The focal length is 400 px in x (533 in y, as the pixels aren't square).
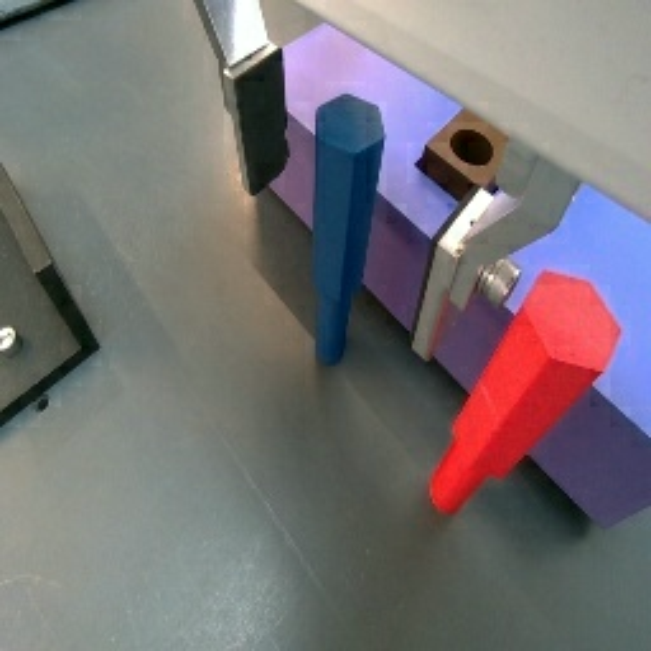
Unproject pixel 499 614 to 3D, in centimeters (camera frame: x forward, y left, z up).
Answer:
(15.3, -7.1, -8.5)

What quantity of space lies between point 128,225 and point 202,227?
0.044 metres

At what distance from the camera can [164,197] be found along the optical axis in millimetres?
244

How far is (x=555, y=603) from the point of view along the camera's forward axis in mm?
155

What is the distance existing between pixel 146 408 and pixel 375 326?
4.58 inches

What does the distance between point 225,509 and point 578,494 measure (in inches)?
5.77

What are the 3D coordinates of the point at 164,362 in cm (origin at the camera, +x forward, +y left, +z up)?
(19.5, 7.6, -1.4)

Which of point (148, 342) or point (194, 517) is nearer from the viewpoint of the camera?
point (194, 517)

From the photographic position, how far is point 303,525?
0.541 feet

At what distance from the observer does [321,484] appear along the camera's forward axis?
6.78 inches

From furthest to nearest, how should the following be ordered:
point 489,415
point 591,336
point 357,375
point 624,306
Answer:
point 357,375 > point 624,306 > point 489,415 > point 591,336

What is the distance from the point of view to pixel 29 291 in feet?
0.670

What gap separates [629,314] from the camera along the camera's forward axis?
0.150m

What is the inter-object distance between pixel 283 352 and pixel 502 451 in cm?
11.1

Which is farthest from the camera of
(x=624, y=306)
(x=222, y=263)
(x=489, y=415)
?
(x=222, y=263)

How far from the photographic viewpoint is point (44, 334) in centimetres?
19.4

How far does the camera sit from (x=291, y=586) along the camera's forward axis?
0.155m

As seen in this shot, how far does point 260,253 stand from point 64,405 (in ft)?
0.370

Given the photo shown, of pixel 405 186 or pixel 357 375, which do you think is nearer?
pixel 405 186

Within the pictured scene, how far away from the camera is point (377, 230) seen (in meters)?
0.186

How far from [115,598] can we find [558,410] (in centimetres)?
16.0

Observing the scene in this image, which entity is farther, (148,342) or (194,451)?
(148,342)

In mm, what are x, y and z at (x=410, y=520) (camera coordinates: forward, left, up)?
(167, -39, -62)
